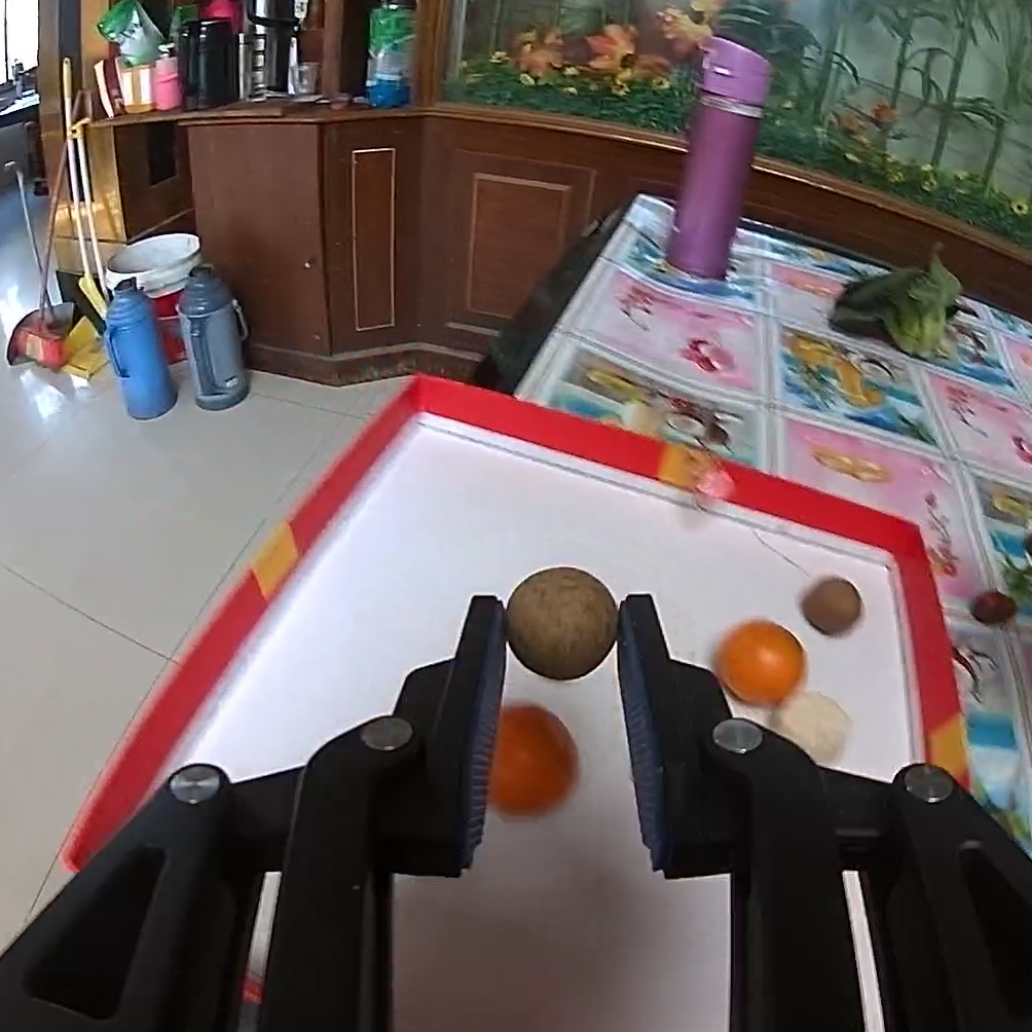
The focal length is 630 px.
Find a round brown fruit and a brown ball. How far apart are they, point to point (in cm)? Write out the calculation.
Round brown fruit: at (994, 607), depth ≈ 27.1 cm
Brown ball: at (560, 613), depth ≈ 11.2 cm
Gap across the image ≈ 23.8 cm
Depth gap = 27.1 − 11.2 = 15.9 cm
Distance = √(gap across the image² + depth gap²) = √(23.8² + 15.9²) = 28.6 cm
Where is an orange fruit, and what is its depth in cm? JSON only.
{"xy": [531, 775], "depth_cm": 16.1}
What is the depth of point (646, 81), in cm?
122.0
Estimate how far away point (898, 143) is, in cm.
117.9
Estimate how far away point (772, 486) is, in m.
0.290
